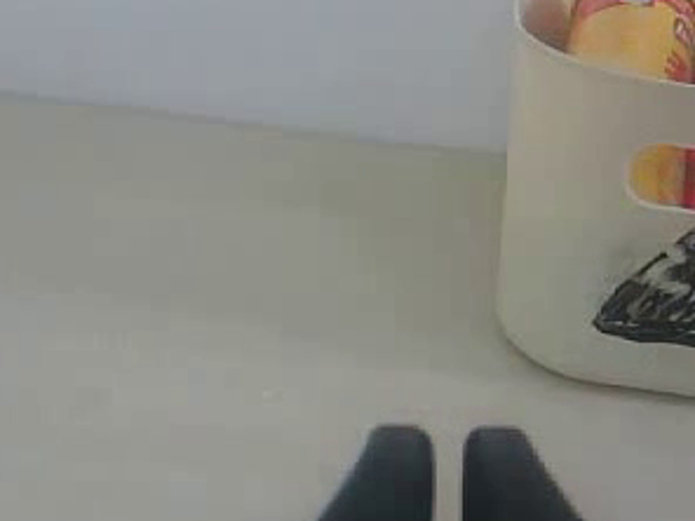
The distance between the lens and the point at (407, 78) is 66cm.
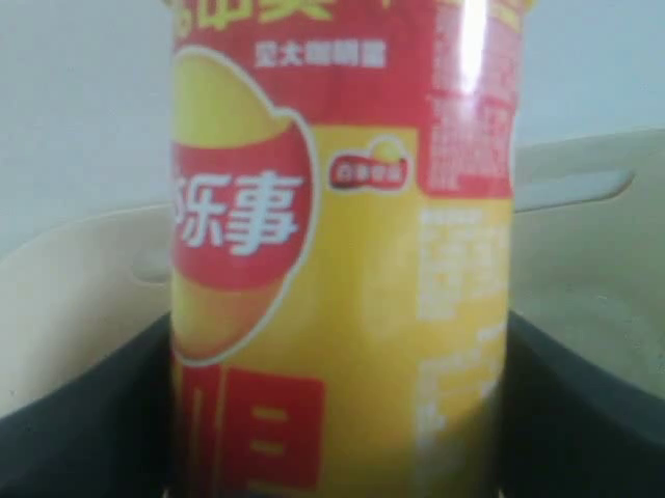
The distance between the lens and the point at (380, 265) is 7cm.
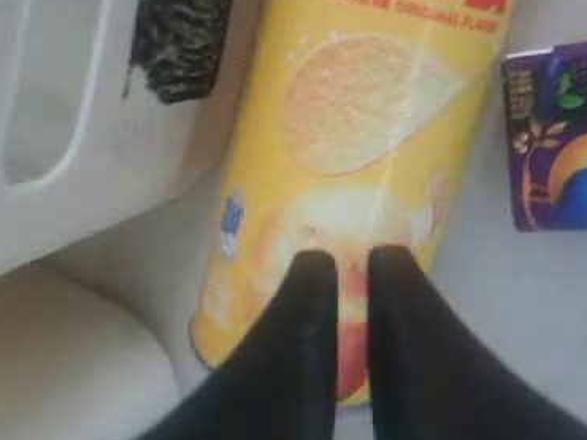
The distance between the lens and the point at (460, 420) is 8cm.
